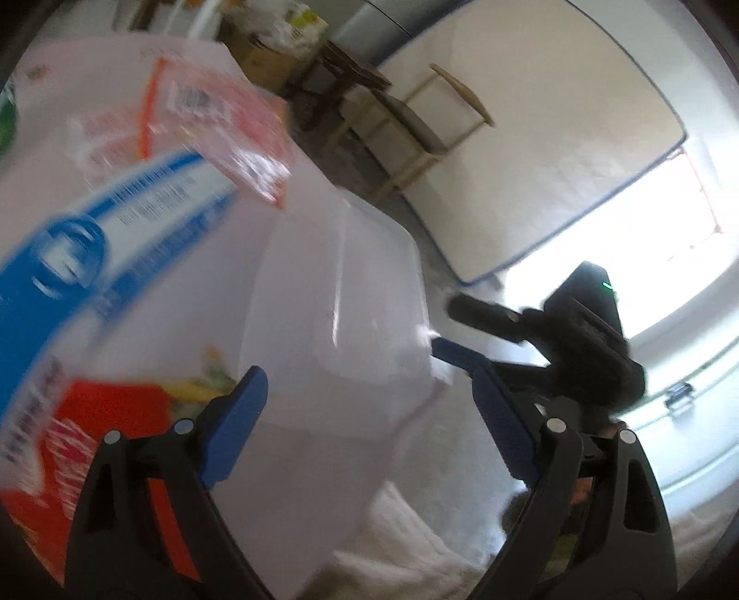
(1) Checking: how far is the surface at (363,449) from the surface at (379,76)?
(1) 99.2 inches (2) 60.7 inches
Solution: (2) 60.7 inches
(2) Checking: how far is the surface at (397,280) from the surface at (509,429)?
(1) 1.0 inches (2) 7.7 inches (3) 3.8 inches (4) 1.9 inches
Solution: (2) 7.7 inches
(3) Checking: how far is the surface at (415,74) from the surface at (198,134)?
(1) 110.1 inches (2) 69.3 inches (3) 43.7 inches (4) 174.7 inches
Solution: (2) 69.3 inches
